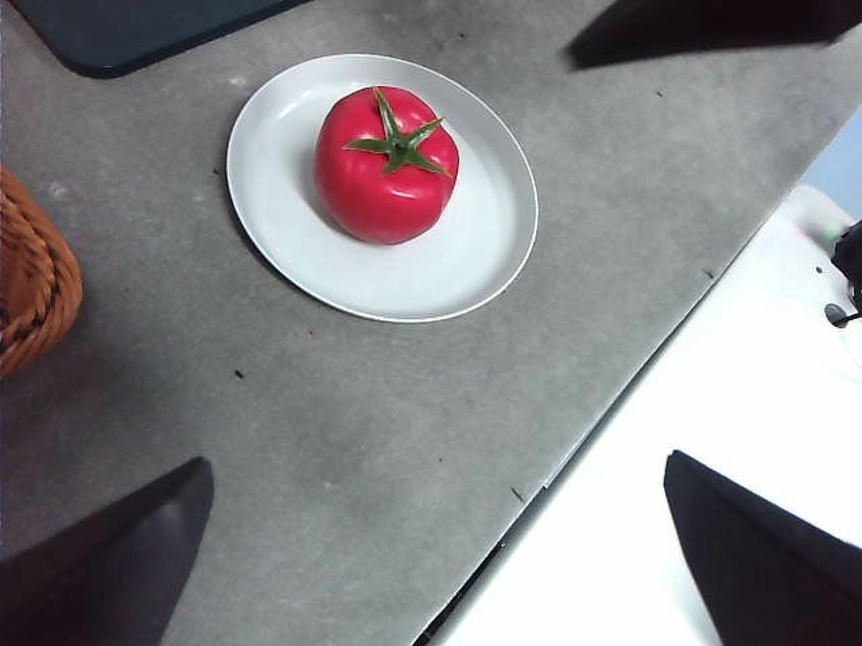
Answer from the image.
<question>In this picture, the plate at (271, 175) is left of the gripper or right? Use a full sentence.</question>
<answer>Relative to the end effector, the plate at (271, 175) falls on the left.</answer>
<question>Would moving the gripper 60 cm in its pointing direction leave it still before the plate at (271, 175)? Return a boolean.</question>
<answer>False</answer>
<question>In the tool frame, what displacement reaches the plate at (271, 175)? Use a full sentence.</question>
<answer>Measured from the fingertips in the gripper's frame, the plate at (271, 175) lies 10.0 cm left, 2.7 cm up and 26.0 cm forward.</answer>
